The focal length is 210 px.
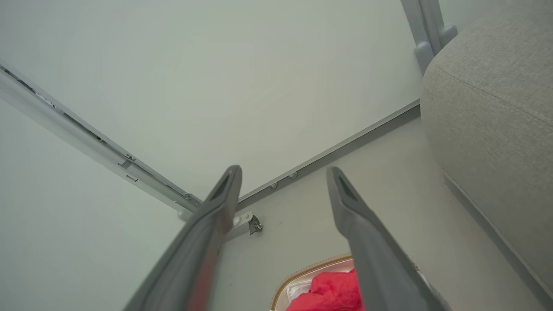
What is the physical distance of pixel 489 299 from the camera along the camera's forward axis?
1.015ft

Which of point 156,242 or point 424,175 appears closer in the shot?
point 424,175

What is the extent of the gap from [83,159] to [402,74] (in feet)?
2.96

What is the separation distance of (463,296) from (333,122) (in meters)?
0.48

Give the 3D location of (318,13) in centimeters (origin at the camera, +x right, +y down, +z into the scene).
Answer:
(9.7, -32.6, 47.7)

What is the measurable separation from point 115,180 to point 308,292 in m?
0.61

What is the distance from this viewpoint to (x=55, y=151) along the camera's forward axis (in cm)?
51.7

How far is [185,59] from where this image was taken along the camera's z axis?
1.748ft

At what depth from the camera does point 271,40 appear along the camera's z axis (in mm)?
512

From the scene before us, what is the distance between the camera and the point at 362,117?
630 mm

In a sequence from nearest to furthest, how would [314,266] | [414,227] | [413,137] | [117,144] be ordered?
[314,266], [414,227], [413,137], [117,144]

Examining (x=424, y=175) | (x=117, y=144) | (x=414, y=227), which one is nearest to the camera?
(x=414, y=227)

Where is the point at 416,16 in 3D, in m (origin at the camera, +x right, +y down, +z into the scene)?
(0.327, -0.325, 0.475)

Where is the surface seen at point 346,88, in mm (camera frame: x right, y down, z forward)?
(194, -184, 580)

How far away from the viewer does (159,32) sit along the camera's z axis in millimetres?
494

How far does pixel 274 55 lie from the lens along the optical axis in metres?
0.53

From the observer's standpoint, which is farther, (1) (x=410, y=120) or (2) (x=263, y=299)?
(1) (x=410, y=120)

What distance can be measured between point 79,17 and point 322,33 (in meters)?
0.57

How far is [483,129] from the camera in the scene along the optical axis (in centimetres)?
22.6

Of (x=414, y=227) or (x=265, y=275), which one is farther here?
(x=265, y=275)

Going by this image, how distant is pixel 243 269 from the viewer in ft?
2.25

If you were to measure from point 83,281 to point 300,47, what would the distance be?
2.454 feet

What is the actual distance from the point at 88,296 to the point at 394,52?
3.033ft
